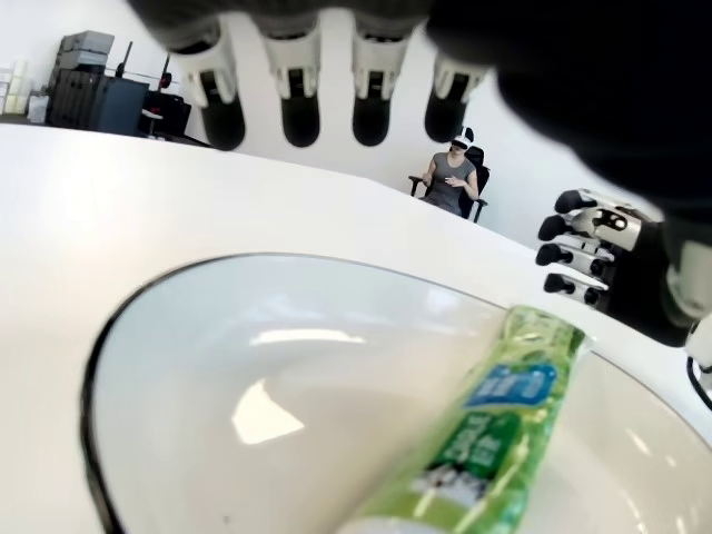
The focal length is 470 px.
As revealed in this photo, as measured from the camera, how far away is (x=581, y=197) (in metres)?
0.236

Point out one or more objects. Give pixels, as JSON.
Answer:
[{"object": "plate", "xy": [223, 377]}, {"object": "seated person", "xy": [451, 179]}, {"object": "tube", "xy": [490, 438]}]
